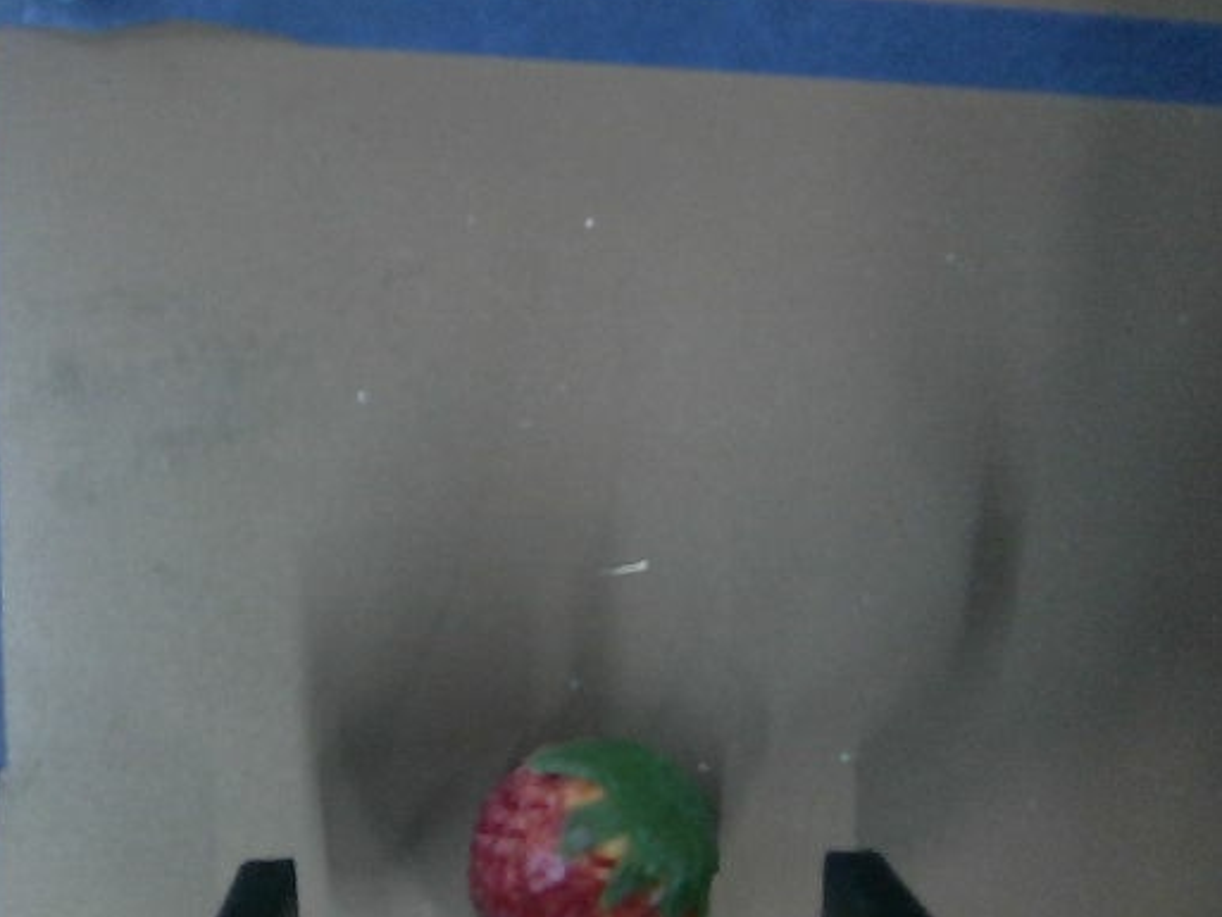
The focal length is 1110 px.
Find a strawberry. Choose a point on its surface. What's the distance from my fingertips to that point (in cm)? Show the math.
Where the fingertips would meet: at (556, 902), depth ~ 16.0 cm
Strawberry: at (594, 856), depth ~ 13.5 cm
Ahead = object depth - fingertip depth = 13.5 - 16.0 = -2.5 cm
Right of the fingertips ~ 0.3 cm
Down from the fingertips ~ -1.5 cm
Distance = sqrt(ahead**2 + right**2 + down**2) = sqrt((-2.5)**2 + 0.3**2 + (-1.5)**2) = 2.9 cm
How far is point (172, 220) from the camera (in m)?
0.141
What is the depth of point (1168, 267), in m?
0.148
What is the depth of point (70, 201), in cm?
14.0
